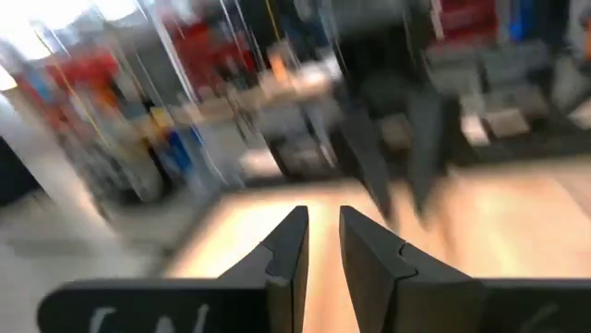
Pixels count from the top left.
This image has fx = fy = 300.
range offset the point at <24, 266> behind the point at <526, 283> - 2.61 metres.
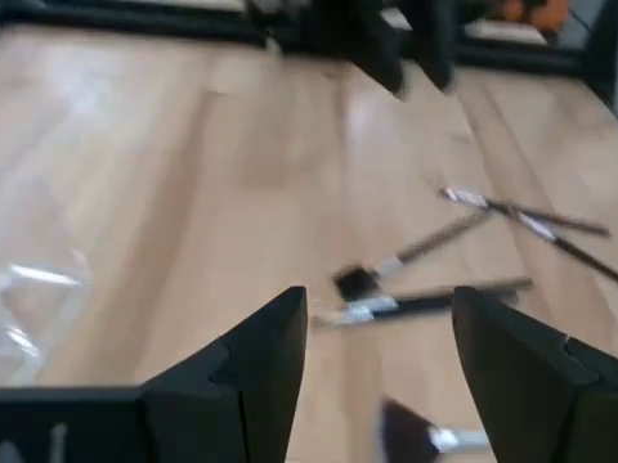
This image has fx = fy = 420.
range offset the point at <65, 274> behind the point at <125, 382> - 0.05 metres.
